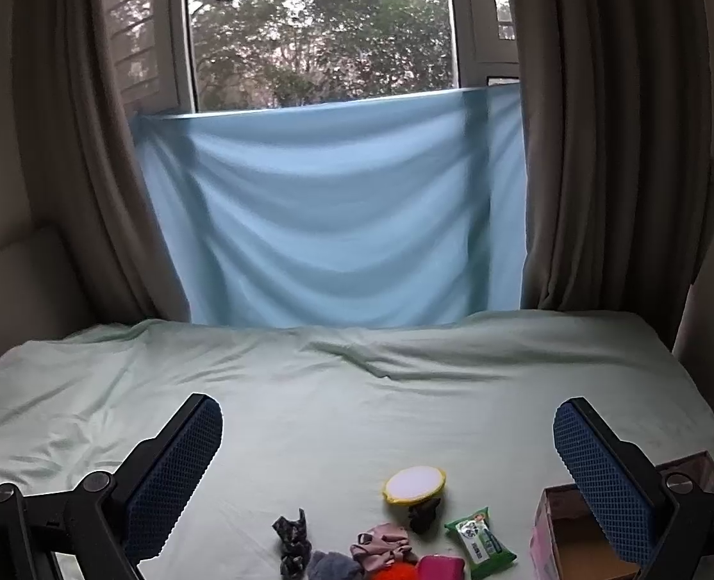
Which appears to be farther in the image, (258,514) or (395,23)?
(395,23)

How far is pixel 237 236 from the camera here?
1.258 m

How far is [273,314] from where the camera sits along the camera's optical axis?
4.472 feet

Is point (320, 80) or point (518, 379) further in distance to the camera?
point (320, 80)

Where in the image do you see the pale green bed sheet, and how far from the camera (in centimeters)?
(324, 407), 83.0 centimeters

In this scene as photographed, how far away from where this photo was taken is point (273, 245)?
1254 mm

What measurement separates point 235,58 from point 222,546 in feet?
4.202

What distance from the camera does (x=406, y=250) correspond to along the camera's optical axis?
3.966ft

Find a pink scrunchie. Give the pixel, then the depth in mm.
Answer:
(382, 543), 497 mm

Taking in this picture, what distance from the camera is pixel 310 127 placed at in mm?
1080

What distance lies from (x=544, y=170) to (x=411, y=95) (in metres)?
0.430

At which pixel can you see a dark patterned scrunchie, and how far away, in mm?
(292, 543), 521 mm

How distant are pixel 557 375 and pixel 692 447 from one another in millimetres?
364

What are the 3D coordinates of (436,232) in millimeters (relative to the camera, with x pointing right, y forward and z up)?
(240, 1172, 175)

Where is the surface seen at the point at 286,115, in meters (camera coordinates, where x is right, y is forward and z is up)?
(-0.212, 1.072, 0.509)

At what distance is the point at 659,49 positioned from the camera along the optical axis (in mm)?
656

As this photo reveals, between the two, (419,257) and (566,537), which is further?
(419,257)

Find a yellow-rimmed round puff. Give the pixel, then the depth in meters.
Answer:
(414,482), 0.606 meters

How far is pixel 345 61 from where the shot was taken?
1036 mm

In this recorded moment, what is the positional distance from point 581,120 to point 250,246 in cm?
103.6

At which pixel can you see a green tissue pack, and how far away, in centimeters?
(479, 540), 48.3 centimeters

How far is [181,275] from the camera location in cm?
132.6
